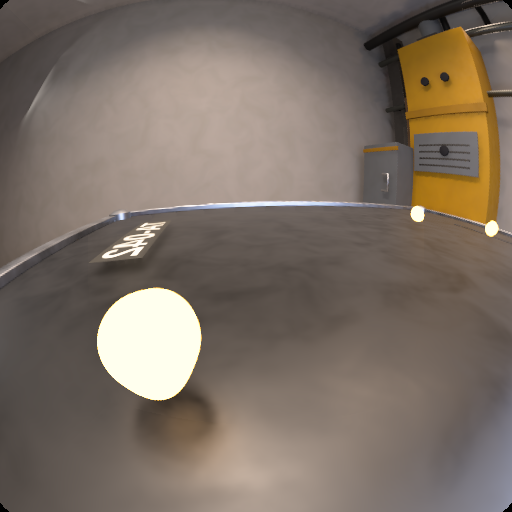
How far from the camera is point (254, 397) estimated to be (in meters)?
0.067

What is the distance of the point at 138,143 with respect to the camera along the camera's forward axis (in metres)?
1.971

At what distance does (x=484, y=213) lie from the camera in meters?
1.195

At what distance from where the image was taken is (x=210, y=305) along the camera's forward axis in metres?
0.129

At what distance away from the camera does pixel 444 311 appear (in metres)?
0.104

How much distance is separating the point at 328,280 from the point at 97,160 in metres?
2.836

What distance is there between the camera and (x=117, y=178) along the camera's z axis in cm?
203.0

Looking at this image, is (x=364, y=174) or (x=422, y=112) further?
(x=364, y=174)

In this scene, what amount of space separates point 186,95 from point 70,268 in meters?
2.631

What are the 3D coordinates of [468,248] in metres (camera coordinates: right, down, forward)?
(0.376, -0.013, 0.246)

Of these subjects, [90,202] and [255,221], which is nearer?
[255,221]

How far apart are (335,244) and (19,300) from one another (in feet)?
1.164

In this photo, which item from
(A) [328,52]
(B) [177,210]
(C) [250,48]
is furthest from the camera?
(A) [328,52]

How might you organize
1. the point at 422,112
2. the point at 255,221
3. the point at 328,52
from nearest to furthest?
the point at 255,221 < the point at 422,112 < the point at 328,52

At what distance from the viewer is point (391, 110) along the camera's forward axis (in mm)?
2282

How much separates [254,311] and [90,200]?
9.320 ft

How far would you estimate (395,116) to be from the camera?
2.316m

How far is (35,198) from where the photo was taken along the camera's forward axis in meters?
1.709

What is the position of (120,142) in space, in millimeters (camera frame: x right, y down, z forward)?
(-1574, -1318, 1900)

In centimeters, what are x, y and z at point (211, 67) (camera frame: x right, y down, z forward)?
(-53.9, -228.3, 185.0)

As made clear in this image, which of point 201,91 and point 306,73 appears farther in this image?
point 306,73

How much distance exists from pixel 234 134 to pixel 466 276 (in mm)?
2571

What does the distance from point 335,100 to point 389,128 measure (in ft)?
3.794
